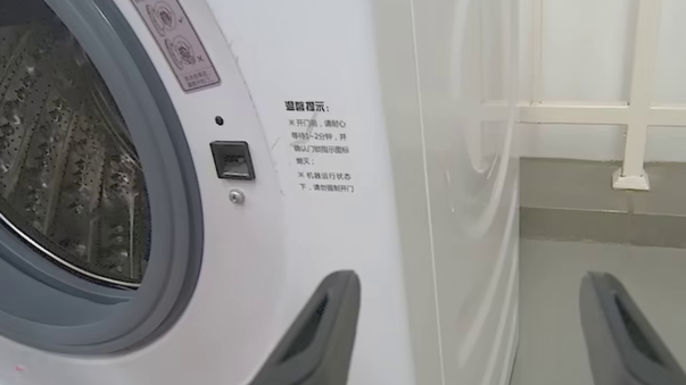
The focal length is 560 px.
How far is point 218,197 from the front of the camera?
1.098 ft

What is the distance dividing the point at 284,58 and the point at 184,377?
0.878ft

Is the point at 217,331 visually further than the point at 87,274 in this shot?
No

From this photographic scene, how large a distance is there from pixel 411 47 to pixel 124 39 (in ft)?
0.489

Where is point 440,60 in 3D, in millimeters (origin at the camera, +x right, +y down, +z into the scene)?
(54, -75, 312)

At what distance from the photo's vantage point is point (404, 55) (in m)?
0.265

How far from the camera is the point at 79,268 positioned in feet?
1.782

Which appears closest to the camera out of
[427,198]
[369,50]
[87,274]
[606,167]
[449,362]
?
[369,50]

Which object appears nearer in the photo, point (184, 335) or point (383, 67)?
point (383, 67)

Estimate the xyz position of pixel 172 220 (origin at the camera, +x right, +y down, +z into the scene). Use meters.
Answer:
(-0.099, 0.017, 0.353)

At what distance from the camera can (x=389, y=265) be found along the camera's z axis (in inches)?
11.24

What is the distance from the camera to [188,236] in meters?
0.356

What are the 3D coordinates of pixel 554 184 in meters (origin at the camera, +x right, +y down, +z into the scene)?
(0.402, -0.015, 1.029)

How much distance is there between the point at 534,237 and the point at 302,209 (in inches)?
31.21

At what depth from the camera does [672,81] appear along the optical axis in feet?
3.104

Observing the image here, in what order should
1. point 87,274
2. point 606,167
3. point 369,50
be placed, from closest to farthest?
1. point 369,50
2. point 87,274
3. point 606,167

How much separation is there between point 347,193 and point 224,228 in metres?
0.100

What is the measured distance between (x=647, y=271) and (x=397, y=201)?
0.770m

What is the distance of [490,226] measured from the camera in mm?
479

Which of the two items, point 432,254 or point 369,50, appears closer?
point 369,50

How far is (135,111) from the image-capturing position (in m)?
0.325

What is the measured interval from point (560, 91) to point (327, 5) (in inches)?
35.41

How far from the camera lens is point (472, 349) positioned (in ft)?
1.472
